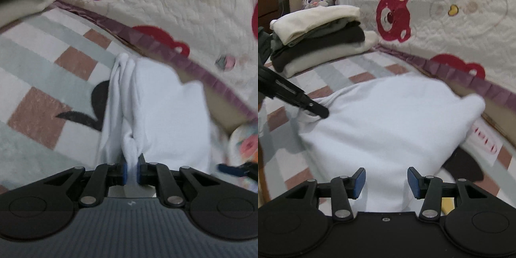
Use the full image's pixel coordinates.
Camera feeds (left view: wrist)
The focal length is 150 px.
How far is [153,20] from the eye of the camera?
33.5 centimetres

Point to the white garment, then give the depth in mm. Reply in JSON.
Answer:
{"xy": [168, 118], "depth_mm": 233}

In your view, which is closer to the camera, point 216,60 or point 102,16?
point 102,16

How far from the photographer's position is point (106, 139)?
7.89 inches

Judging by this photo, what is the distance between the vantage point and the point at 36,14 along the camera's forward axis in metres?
0.218

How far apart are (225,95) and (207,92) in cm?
7.9

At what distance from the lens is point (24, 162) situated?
0.128 metres

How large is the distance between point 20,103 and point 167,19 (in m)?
0.415

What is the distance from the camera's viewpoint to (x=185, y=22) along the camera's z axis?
0.323 m

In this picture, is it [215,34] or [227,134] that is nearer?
[215,34]

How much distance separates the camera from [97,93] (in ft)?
0.780

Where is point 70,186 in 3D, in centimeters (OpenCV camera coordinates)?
(-3.3, 3.2, 7.3)

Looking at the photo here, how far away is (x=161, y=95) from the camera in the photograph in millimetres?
247

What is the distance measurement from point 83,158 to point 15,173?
0.087 metres

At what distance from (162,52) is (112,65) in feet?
0.686

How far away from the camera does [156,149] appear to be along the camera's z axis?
19.4cm

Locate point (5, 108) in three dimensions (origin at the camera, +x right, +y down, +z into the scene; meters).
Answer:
(-0.150, -0.022, 0.132)

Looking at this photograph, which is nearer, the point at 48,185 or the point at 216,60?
the point at 48,185
